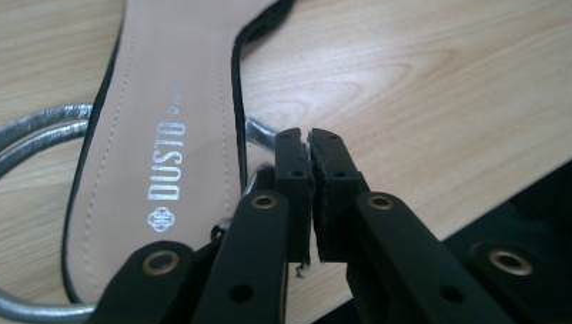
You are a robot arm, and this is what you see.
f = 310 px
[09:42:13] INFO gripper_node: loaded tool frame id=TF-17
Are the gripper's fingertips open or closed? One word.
Closed

Checking: how far is the thin silver strap at (258,127) from my camera right now, in inches?
6.1 inches

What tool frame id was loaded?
TF-17

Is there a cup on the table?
No, there is no cup in view.

How much farther off is the point at (40,176) than the point at (87,253), in inches?
1.1 inches

Camera-to-tan insole at (176,96) range, in inches?
4.9 inches

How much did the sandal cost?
Can't tell from the photo.

